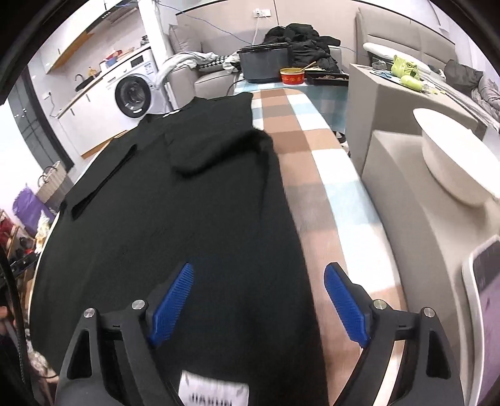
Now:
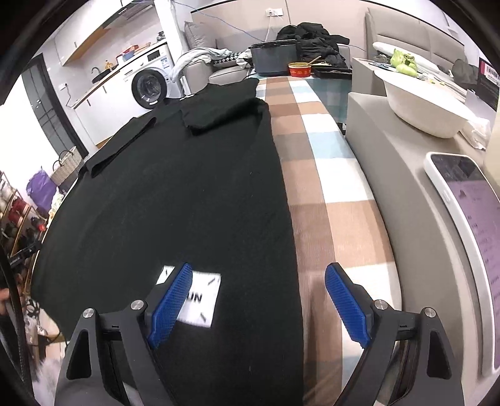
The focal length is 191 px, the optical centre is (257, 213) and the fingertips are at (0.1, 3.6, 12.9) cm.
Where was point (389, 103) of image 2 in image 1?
[426, 159]
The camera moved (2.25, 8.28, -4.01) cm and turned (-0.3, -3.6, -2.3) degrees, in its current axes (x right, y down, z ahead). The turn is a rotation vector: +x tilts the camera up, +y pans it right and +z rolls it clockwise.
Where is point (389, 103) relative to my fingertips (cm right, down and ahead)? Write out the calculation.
Match in image 1: (426, 159)
Lens distortion: too large to triangulate
Depth: about 15.7 cm
Right of the camera: about 15.7 cm
Down from the camera: about -13.1 cm
Offset = (right, down, depth) - fingertips = (15.7, -13.1, 15.7) - (0.1, 3.6, 12.9) = (15.6, -16.7, 2.8) cm
Would the fingertips close on that exact spot? no
